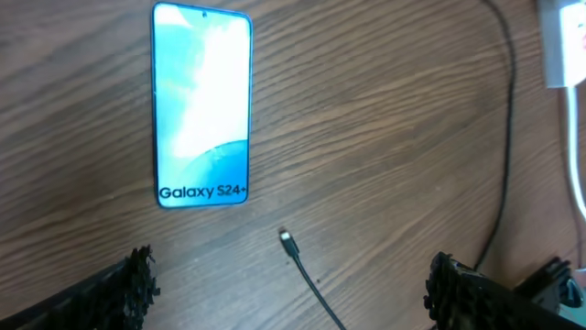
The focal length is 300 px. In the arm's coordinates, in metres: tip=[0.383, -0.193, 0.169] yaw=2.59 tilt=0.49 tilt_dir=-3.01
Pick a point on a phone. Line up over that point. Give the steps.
Phone: pixel (202, 36)
Where the gripper would land: (215, 176)
Error right in the image ≈ -0.007 m
Error up in the image ≈ 0.110 m
Image right, in the arm's axes = (cos(yaw), sin(yaw)) = (cos(2.59), sin(2.59)) = (-0.852, 0.524)
Image up, in the arm's axes = (-sin(yaw), cos(yaw)) = (-0.524, -0.852)
Move = error right × image right + error up × image up = -0.007 × (-0.852, 0.524) + 0.110 × (-0.524, -0.852) = (-0.052, -0.097) m
New position = tip + move = (0.383, -0.193) + (-0.052, -0.097) = (0.331, -0.290) m
Distance to move = √((-0.052)² + (-0.097)²) = 0.110 m
Lined up to begin with (within 0.02 m)? 0.110 ≥ 0.02, so no
